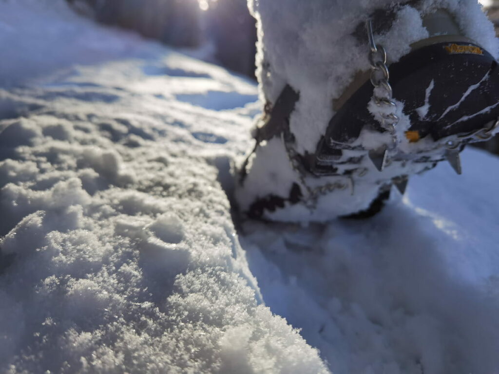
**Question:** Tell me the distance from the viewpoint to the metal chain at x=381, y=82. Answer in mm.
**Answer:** 195 mm

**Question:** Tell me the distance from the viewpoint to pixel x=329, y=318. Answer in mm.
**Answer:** 262 mm

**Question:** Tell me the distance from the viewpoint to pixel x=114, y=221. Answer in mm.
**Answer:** 261 mm

